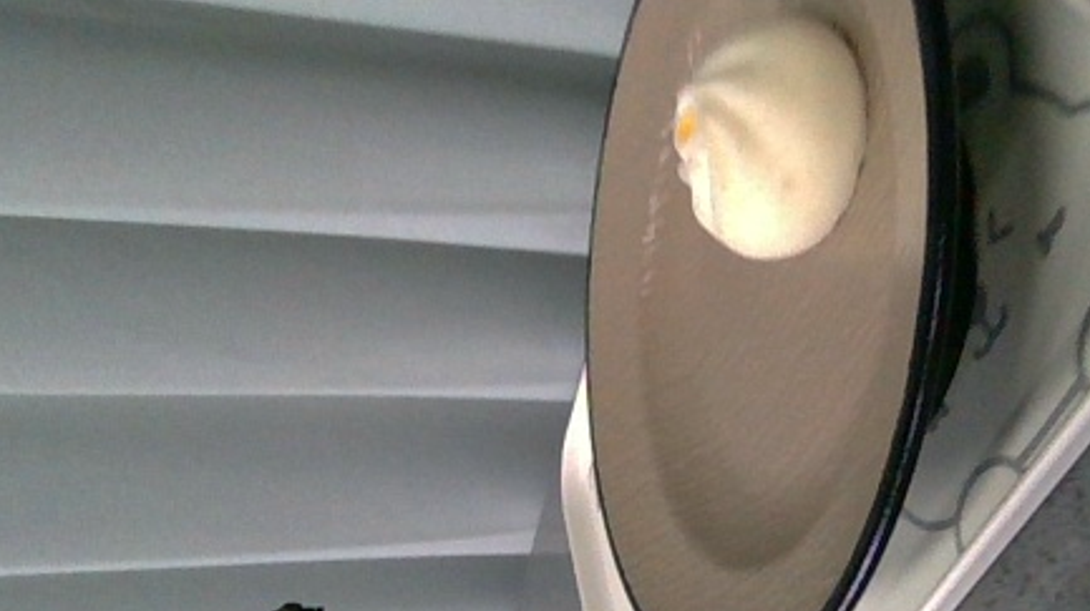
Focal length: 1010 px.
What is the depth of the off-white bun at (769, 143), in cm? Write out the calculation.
True span ≈ 5.4 cm
Endpoints: (769, 23), (769, 257)
Apparent span = 257 − 23 = 234 px
Depth = focal length × true span ÷ apparent span = 1010 × 5.4 ÷ 234 = 23.3 cm
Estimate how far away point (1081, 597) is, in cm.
20.0
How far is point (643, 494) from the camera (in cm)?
33.2
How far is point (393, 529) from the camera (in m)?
0.66
